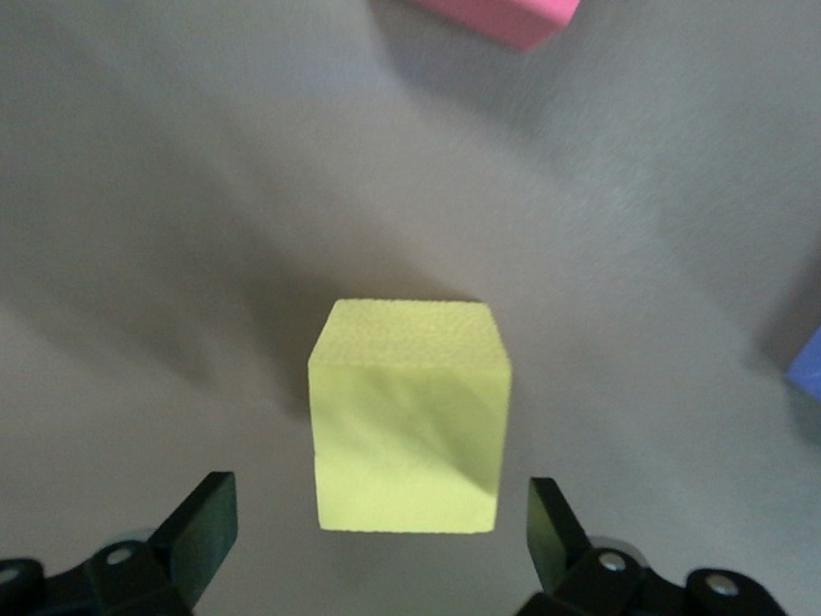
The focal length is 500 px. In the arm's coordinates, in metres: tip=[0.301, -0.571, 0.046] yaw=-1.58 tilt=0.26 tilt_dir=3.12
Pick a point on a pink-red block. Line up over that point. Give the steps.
Pink-red block: at (520, 25)
Spot straight below the gripper: (383, 501)
Offset right in the picture ≈ 0.040 m
Offset up in the picture ≈ 0.140 m
Picture right, in the arm's axes = (cos(yaw), sin(yaw)) = (cos(-1.58), sin(-1.58)) = (-0.009, -1.000)
Picture up, in the arm's axes = (-sin(yaw), cos(yaw)) = (1.000, -0.009)
Move = offset right · picture right + offset up · picture up = 0.040 · (-0.009, -1.000) + 0.140 · (1.000, -0.009) = (0.140, -0.041) m
Goal = tip + move = (0.301, -0.571) + (0.140, -0.041) = (0.441, -0.612) m
Length of the move = √(0.140² + (-0.041)²) = 0.146 m
Lined up to begin with (within 0.02 m)? 0.146 ≥ 0.02, so no
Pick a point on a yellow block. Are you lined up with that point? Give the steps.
Yellow block: at (408, 377)
Spot straight below the gripper: (383, 501)
Offset right in the picture ≈ 0.010 m
Offset up in the picture ≈ 0.048 m
Picture right, in the arm's axes = (cos(yaw), sin(yaw)) = (cos(-1.58), sin(-1.58)) = (-0.009, -1.000)
Picture up, in the arm's axes = (-sin(yaw), cos(yaw)) = (1.000, -0.009)
Move = offset right · picture right + offset up · picture up = 0.010 · (-0.009, -1.000) + 0.048 · (1.000, -0.009) = (0.048, -0.010) m
Goal = tip + move = (0.301, -0.571) + (0.048, -0.010) = (0.349, -0.581) m
Length of the move = √(0.048² + (-0.010)²) = 0.049 m
Lined up (within 0.02 m)? 0.049 ≥ 0.02, so no
